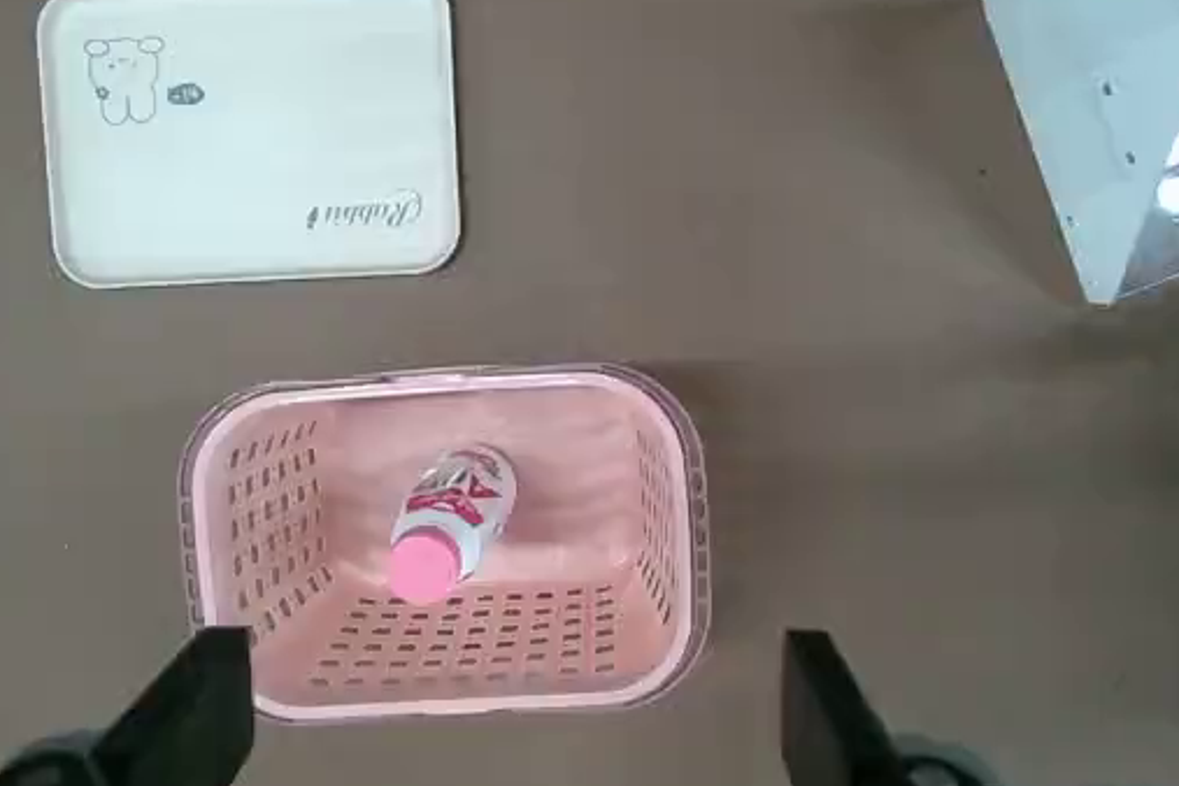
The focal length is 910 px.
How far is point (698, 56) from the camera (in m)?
0.657
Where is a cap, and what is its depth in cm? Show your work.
Pixel: (424, 556)
Edge pixels: (425, 531), (425, 603)
Size in pixels = 603 − 531 = 72 px
Physical size ≈ 3.8 cm
Depth = focal length × physical size ÷ size in pixels = 910 × 3.8 ÷ 72 = 48.0 cm
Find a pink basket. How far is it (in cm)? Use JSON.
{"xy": [584, 610], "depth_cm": 62.8}
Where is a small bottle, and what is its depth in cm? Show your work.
Pixel: (456, 510)
Edge pixels: (406, 502), (487, 543)
Size in pixels = √((487 − 406)² + (543 − 502)²) = 91 px
Physical size ≈ 5.2 cm
Depth = focal length × physical size ÷ size in pixels = 910 × 5.2 ÷ 91 = 52.0 cm
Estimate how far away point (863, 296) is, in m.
0.664
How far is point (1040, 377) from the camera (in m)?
0.664
